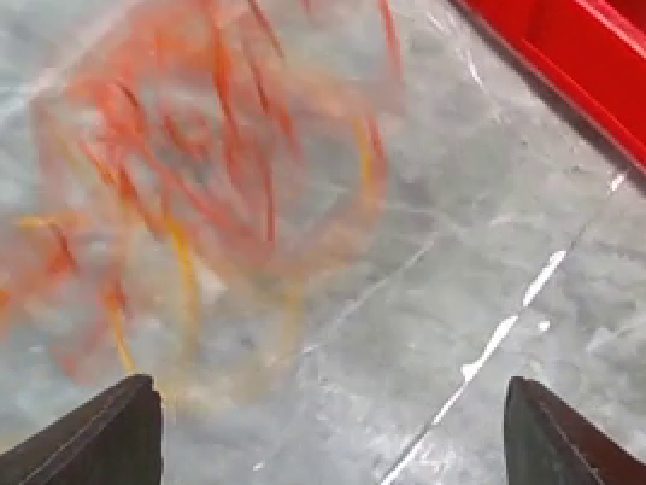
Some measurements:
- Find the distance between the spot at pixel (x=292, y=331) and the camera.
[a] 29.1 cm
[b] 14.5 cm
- [a]
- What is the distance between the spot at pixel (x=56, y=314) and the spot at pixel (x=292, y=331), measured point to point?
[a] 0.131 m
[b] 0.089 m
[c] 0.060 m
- [b]
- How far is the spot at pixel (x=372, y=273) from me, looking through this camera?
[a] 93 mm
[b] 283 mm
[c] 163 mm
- [b]
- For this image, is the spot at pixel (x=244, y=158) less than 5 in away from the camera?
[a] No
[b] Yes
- [a]
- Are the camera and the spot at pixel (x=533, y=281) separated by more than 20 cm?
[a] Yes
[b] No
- [a]
